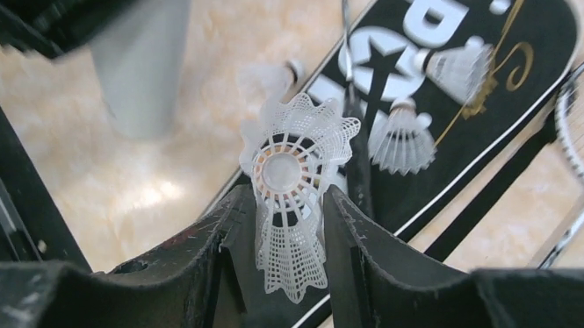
the white shuttlecock located at [401, 140] grasp width (centimeters) = 6.5
which farther the white shuttlecock located at [401, 140] or the white tube = white shuttlecock
lens-to-black racket handle distance (centimeters) = 37.5
